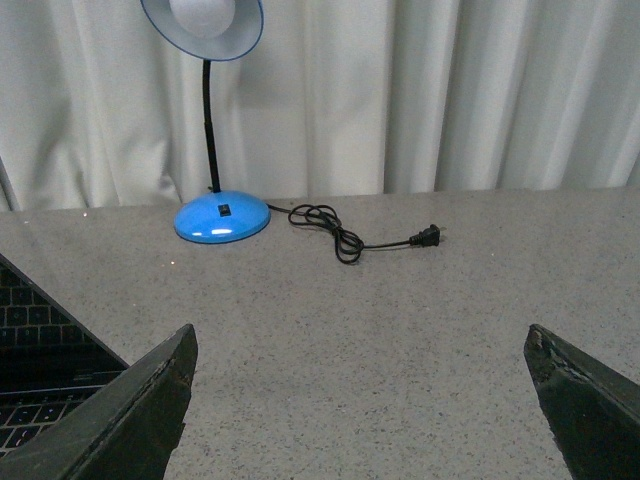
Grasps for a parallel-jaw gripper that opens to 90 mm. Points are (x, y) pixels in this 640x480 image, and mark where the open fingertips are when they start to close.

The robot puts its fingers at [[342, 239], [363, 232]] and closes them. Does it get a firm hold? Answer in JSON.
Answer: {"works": false, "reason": "finger_hits_object"}

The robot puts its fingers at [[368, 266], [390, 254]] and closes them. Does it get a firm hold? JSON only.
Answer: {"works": false, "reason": "misses"}

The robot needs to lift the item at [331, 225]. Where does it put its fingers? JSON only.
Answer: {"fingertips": [[326, 257], [367, 238]]}

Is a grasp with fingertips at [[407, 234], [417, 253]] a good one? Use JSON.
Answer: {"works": true}

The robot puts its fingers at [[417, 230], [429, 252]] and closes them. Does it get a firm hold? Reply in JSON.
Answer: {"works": true}

